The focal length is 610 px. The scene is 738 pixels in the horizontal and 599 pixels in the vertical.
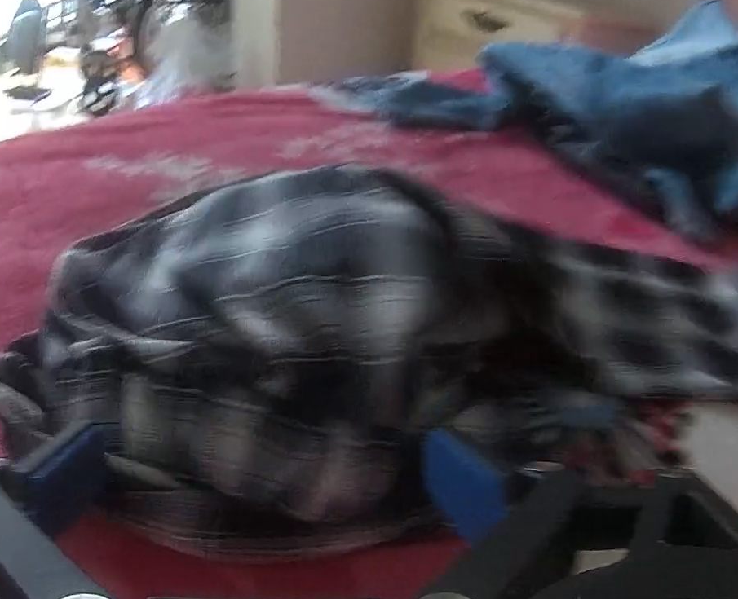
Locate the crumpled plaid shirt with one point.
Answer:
[311, 340]

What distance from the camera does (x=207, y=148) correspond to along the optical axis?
0.440 m

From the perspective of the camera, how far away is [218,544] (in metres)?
0.180

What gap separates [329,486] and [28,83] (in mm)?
1865

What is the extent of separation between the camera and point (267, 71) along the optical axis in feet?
4.399

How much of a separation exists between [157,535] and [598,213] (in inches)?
15.94

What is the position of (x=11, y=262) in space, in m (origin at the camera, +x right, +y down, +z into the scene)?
(-0.200, -0.021, 0.297)

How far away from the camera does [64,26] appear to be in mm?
1501

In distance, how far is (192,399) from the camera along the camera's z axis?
0.526 ft

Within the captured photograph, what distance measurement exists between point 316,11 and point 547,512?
140.1 cm

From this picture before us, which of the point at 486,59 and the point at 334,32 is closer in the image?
the point at 486,59

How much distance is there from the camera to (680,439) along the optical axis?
269 mm

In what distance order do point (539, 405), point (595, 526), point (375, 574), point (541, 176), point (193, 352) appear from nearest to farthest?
point (595, 526) < point (193, 352) < point (375, 574) < point (539, 405) < point (541, 176)

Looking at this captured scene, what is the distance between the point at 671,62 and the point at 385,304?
0.514 metres

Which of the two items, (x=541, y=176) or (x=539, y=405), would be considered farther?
(x=541, y=176)

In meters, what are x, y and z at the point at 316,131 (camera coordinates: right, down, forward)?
(-0.041, -0.141, 0.493)

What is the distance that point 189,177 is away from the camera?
0.402 m

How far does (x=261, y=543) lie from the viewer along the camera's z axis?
184 millimetres
